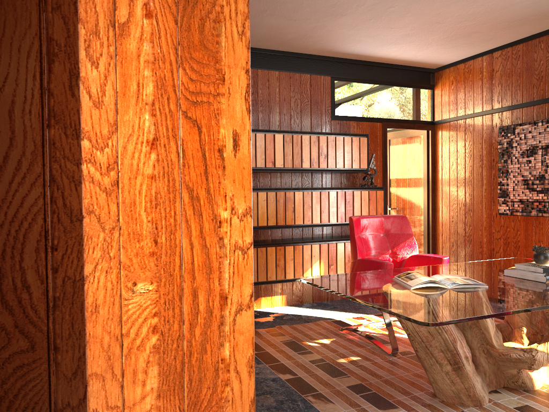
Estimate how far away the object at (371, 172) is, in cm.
499.7
